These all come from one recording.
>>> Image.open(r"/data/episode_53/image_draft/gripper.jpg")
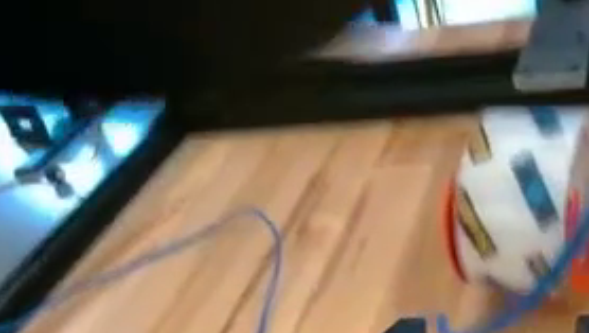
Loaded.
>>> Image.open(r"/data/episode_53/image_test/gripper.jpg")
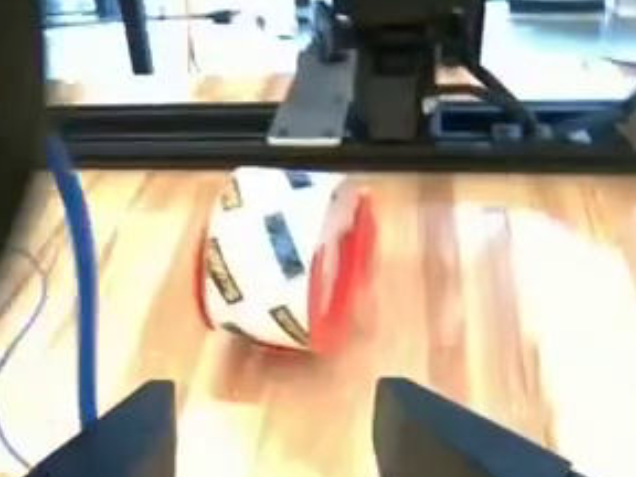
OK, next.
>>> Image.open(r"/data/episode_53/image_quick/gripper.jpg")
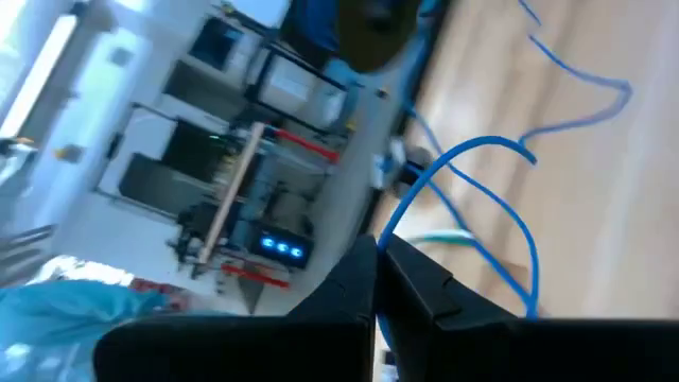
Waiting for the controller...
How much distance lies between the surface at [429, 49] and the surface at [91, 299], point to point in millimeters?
About 1670 mm
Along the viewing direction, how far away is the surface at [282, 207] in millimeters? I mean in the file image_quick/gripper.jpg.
About 3523 mm
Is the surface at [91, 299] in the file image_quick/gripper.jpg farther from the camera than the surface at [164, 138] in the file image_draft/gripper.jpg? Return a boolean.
True
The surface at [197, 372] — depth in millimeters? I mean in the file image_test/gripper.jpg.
About 355 mm
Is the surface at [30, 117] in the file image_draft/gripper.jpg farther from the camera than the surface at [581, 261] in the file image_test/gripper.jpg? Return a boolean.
True
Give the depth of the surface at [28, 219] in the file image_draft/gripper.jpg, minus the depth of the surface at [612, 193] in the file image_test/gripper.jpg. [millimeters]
1954 mm
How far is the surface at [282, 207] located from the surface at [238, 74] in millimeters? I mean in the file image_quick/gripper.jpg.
About 1362 mm
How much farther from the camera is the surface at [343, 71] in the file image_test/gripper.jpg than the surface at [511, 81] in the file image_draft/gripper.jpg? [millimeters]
117 mm
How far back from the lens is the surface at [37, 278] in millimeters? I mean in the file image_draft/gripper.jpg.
About 468 mm
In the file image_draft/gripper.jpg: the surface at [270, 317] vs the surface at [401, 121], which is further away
The surface at [401, 121]
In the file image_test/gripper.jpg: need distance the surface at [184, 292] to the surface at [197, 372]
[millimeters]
About 67 mm
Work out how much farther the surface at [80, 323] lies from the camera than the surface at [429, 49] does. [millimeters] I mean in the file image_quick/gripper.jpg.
About 970 mm
